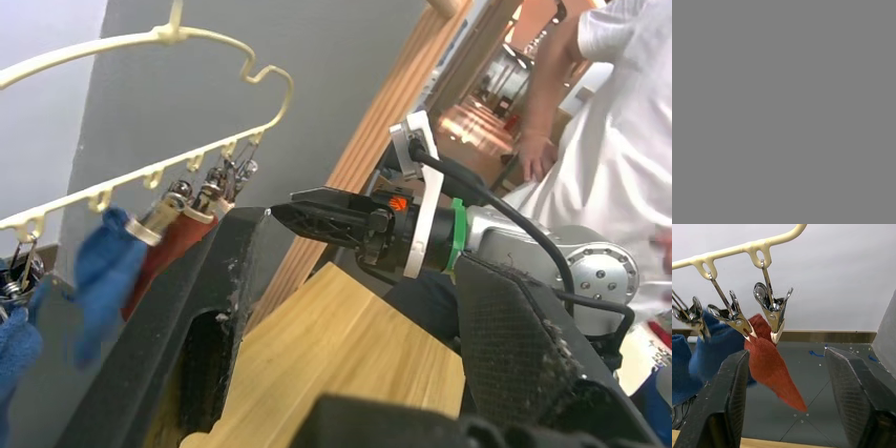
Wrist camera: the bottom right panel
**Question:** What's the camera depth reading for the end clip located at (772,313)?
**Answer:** 186mm

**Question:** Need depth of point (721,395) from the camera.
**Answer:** 63mm

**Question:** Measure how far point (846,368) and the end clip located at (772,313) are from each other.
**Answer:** 119mm

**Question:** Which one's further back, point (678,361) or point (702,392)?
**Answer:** point (678,361)

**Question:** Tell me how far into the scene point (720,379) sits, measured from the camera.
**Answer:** 69mm

